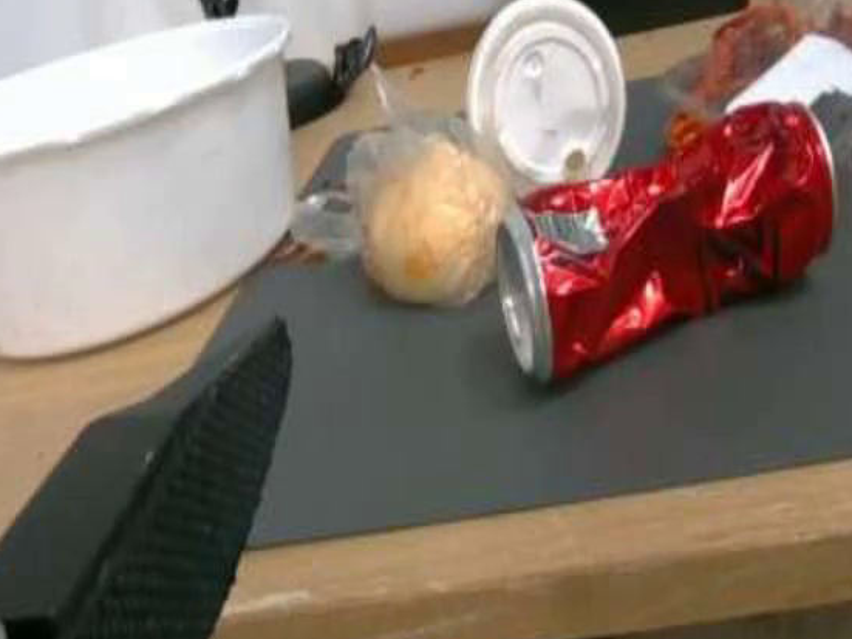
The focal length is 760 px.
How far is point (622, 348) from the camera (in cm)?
31.1
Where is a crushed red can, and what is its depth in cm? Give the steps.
Pixel: (625, 254)
Opposite edges: (501, 304), (832, 170)
Span in the image = √((832 − 501)² + (304 − 170)²) = 357 px
Actual span ≈ 13.9 cm
Distance from the camera = focal length × actual span / span in the image = 760 × 13.9 / 357 = 29.6 cm
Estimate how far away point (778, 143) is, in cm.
31.0
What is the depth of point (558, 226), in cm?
29.8
